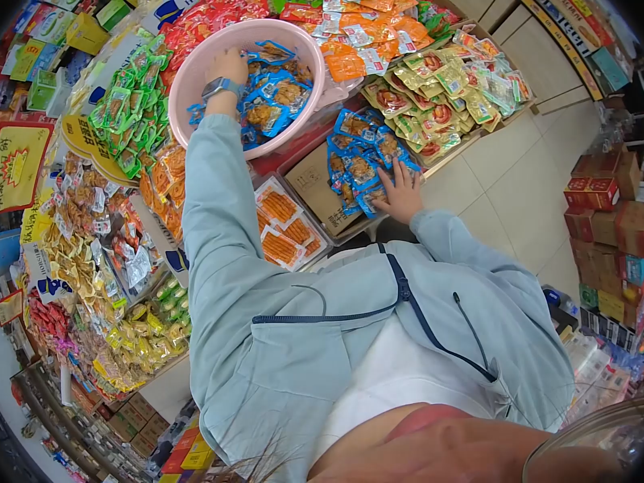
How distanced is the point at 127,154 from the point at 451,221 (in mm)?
814

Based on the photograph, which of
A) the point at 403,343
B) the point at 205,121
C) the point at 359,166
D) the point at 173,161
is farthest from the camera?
the point at 359,166

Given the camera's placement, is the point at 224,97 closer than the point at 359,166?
Yes

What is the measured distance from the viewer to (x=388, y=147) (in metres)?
0.56

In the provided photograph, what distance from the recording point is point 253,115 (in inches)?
15.66

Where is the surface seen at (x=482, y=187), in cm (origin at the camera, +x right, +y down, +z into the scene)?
(99.0, -33.8, 128.4)

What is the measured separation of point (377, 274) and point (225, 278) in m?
0.17

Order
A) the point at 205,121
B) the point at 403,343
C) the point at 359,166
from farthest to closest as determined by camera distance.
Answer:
the point at 359,166 > the point at 205,121 > the point at 403,343

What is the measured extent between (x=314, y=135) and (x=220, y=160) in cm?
37.1

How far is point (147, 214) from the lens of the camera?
54.2cm

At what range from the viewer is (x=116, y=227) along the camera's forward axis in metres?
0.63

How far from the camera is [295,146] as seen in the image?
610mm

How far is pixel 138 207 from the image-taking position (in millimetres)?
528

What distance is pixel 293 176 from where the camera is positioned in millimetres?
633

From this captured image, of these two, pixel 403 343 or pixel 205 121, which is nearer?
pixel 403 343

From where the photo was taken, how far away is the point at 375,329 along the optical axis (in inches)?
8.69

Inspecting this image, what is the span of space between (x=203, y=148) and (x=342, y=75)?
338 millimetres

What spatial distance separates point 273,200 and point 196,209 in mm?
326

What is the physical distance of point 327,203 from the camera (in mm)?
642

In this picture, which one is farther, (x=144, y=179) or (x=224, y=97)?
(x=144, y=179)

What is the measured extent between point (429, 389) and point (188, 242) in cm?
30.1

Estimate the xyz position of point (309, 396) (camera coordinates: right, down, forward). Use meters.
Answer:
(-0.009, 0.115, 0.160)

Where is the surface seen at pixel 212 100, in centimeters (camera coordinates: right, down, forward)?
(-17.8, -23.4, 33.2)
